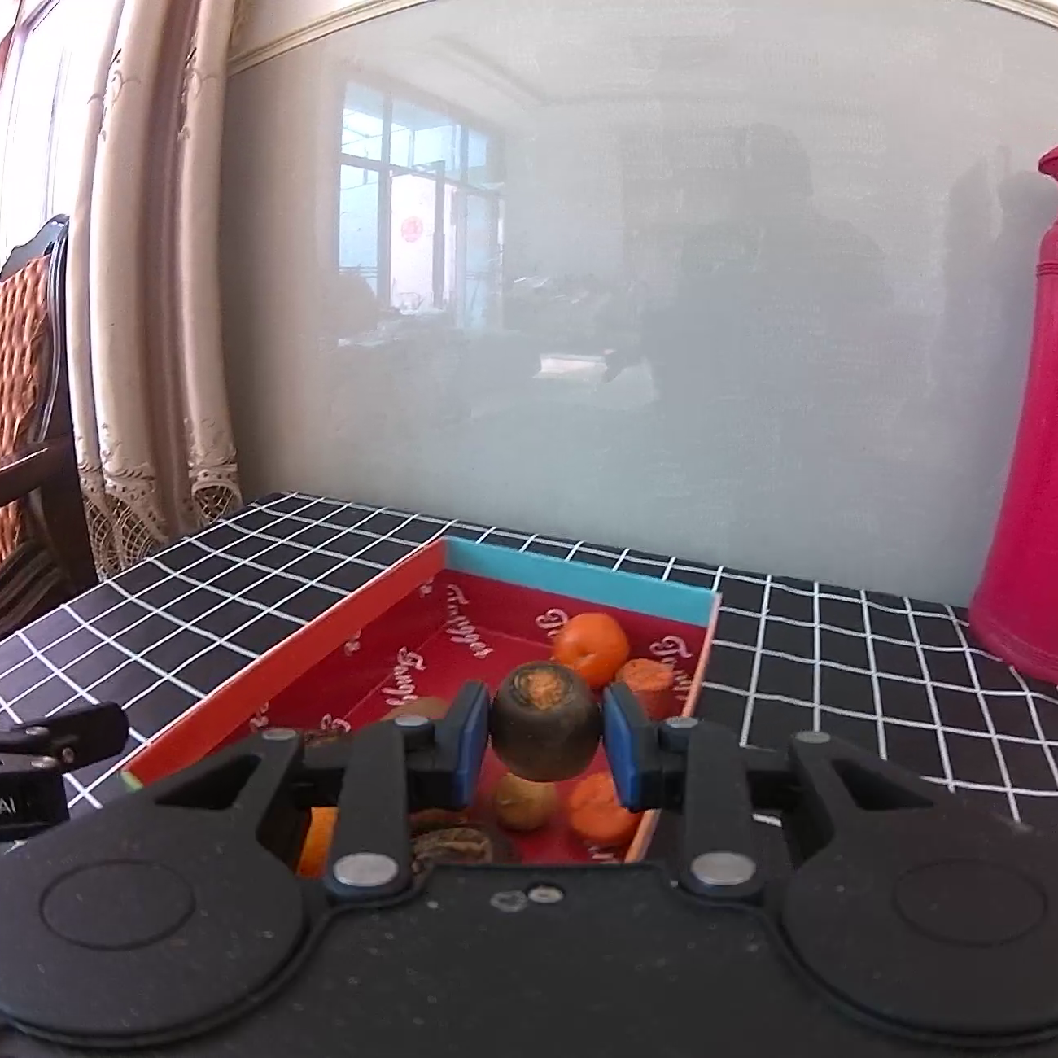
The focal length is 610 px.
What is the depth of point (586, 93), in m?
0.408
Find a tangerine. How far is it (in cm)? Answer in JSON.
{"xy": [592, 648], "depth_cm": 30.9}
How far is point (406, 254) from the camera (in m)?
0.522
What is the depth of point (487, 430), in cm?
55.7
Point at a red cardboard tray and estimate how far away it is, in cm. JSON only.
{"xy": [301, 652], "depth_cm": 25.7}
